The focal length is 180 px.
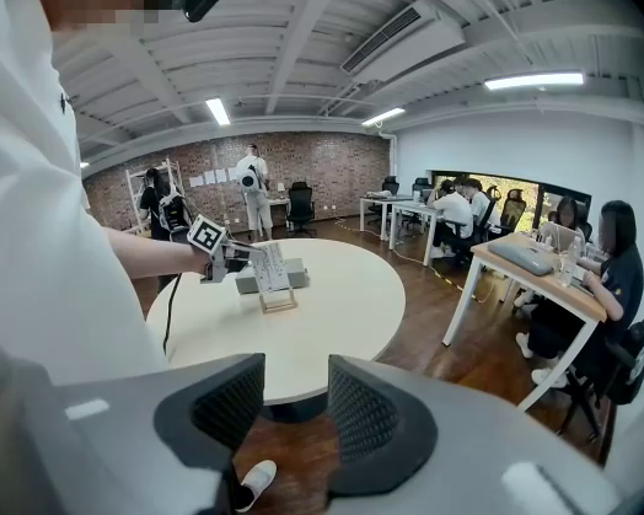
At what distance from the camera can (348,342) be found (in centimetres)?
41.1

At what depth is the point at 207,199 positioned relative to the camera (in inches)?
145.40

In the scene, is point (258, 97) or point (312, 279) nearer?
point (312, 279)

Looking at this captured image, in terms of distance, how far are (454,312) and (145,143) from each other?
597.7 cm

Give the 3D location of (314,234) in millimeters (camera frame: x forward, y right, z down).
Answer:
(3791, -158, -479)

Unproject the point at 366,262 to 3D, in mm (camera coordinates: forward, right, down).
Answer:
(766, 185, 20)

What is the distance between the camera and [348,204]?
4952 millimetres

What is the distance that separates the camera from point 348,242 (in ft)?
10.63

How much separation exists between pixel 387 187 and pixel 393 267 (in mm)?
2386

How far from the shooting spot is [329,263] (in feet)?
2.55

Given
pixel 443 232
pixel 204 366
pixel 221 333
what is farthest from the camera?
pixel 443 232

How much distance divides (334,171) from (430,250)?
10.753 feet

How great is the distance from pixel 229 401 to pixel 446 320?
181.3cm

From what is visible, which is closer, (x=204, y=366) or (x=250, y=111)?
(x=204, y=366)

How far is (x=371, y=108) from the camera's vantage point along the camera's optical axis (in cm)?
358.8

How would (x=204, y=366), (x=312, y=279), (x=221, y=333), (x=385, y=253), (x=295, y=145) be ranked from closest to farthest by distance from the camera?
(x=204, y=366)
(x=221, y=333)
(x=312, y=279)
(x=385, y=253)
(x=295, y=145)

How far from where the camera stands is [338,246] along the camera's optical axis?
3.092ft

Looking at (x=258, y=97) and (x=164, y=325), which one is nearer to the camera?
(x=164, y=325)

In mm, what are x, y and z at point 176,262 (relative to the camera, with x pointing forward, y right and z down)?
(343, -325, 8)

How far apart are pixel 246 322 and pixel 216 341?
0.311 ft

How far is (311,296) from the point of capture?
0.58 metres

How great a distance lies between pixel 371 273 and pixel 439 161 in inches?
163.35

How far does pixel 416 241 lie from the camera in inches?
123.86
